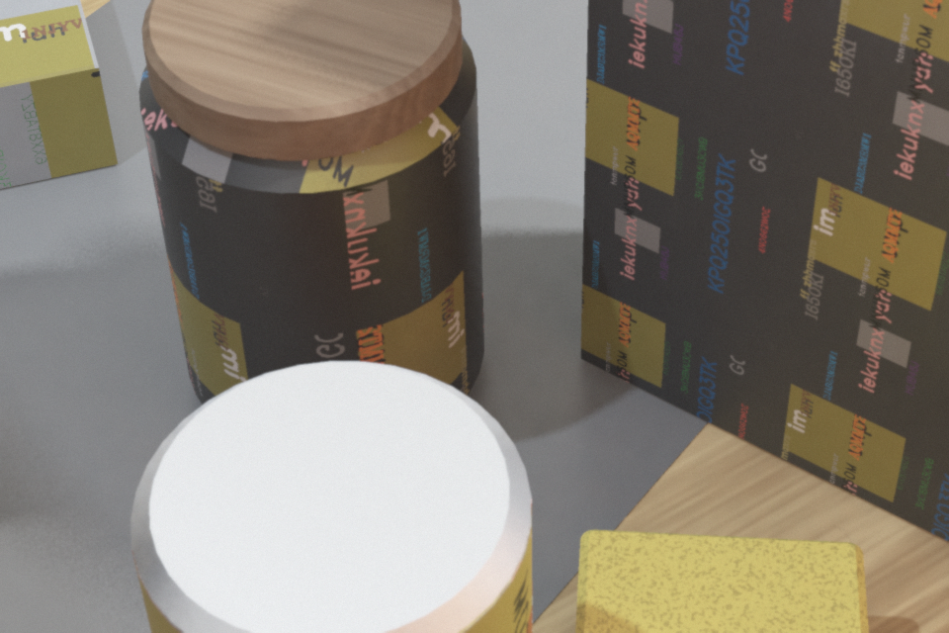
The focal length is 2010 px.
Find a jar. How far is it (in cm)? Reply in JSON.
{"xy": [317, 184], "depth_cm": 44.5}
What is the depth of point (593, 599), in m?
0.446
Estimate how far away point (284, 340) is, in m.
0.480
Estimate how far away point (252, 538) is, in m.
0.361
